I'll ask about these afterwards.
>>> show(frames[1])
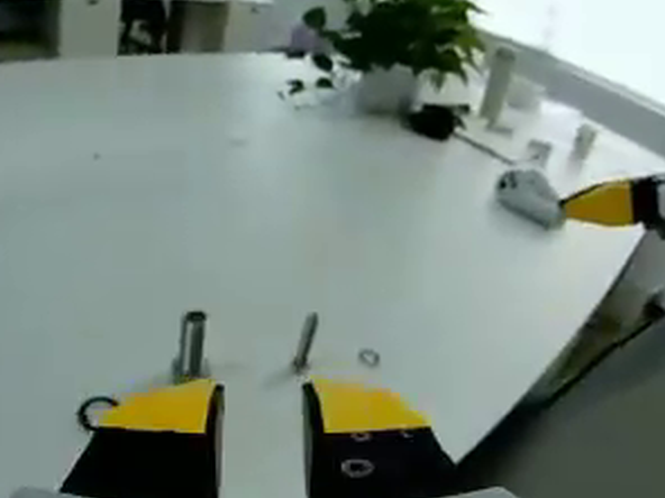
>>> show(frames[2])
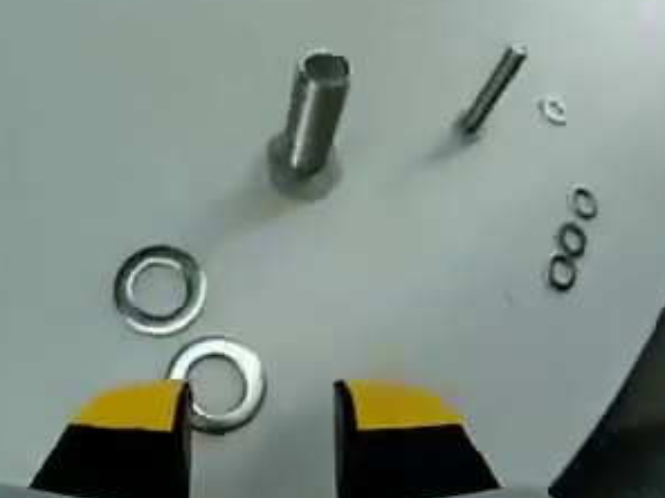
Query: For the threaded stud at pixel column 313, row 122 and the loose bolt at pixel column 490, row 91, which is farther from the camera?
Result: loose bolt
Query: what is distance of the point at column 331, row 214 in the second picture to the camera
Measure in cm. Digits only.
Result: 20.3
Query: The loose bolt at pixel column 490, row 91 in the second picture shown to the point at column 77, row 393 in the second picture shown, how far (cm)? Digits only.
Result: 21.6
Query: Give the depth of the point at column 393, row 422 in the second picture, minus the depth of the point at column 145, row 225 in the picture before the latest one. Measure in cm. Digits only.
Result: -42.1
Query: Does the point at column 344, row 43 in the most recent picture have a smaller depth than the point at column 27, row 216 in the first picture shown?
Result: yes
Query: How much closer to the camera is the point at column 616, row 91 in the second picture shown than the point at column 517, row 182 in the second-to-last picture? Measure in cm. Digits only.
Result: 49.2
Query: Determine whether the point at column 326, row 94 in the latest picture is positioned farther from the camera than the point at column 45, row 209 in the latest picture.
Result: no
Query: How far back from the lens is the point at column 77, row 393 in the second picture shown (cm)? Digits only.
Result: 15.7
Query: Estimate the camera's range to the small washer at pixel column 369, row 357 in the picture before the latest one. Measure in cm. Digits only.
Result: 42.7
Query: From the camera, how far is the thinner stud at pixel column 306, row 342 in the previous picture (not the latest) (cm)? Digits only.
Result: 37.6
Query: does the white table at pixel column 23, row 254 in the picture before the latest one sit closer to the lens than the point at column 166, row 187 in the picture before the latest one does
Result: yes
